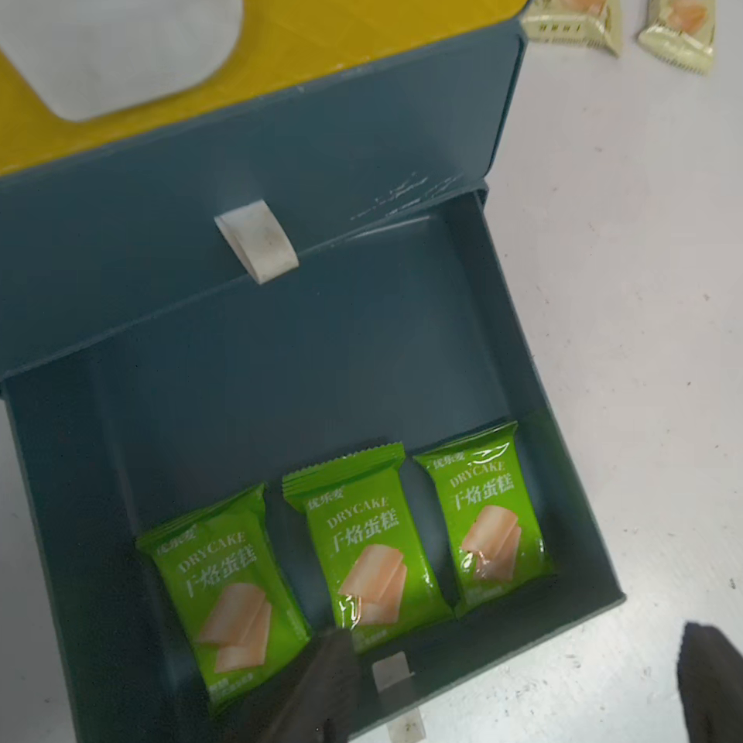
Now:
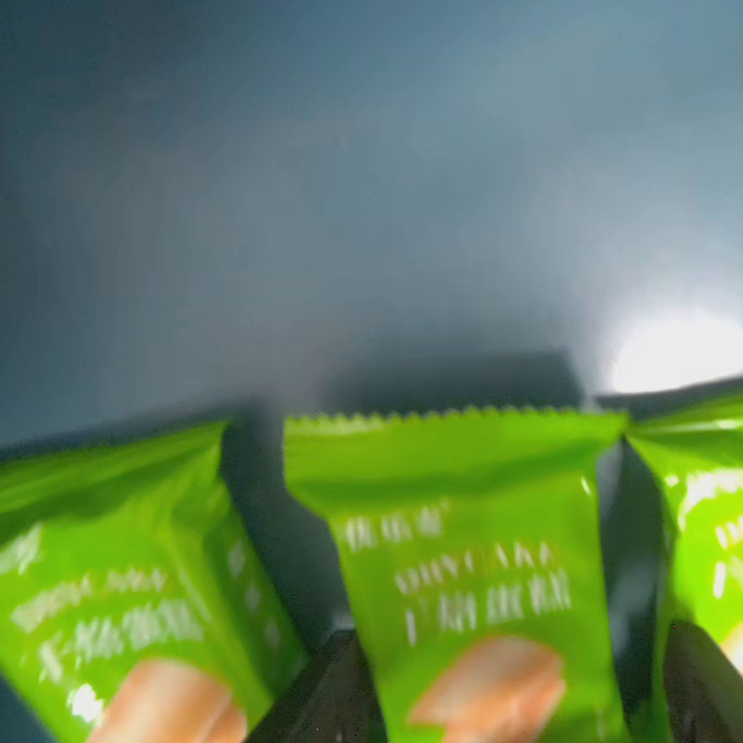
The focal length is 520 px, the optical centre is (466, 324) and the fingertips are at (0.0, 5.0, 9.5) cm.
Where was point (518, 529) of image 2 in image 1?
[371, 492]
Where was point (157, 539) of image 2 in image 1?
[240, 519]
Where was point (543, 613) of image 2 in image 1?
[388, 528]
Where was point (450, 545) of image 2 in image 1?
[347, 503]
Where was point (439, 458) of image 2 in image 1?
[340, 474]
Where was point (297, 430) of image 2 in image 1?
[287, 478]
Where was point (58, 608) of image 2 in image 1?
[197, 560]
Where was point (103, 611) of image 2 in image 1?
[214, 560]
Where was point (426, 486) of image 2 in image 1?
[336, 484]
